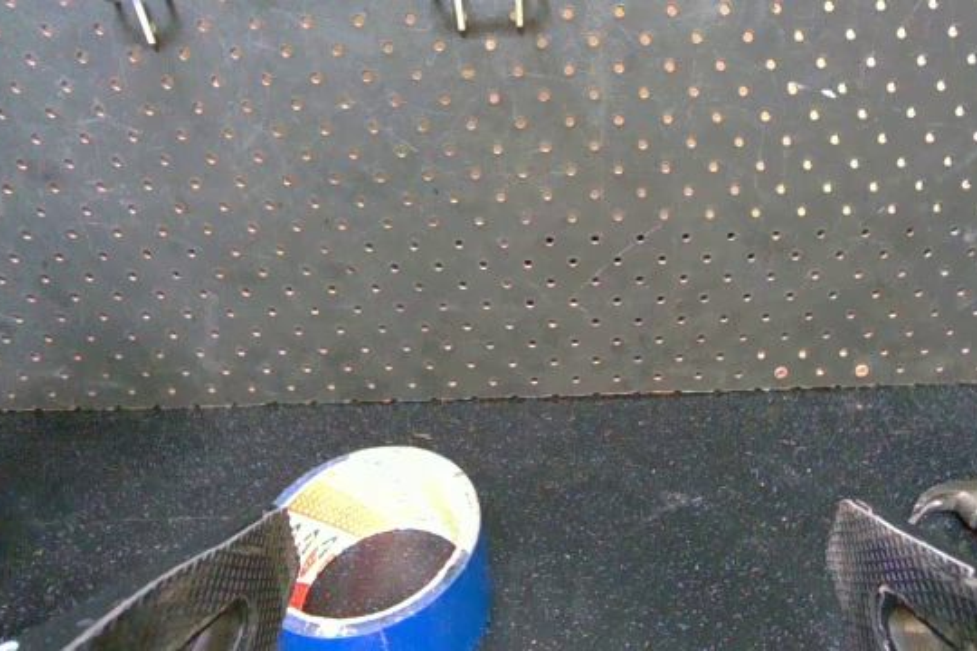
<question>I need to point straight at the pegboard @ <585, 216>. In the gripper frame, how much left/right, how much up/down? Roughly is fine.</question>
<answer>1 centimetre to the right, then 3 centimetres down</answer>
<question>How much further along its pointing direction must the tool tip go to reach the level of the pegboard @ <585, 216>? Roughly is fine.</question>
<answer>25 centimetres</answer>
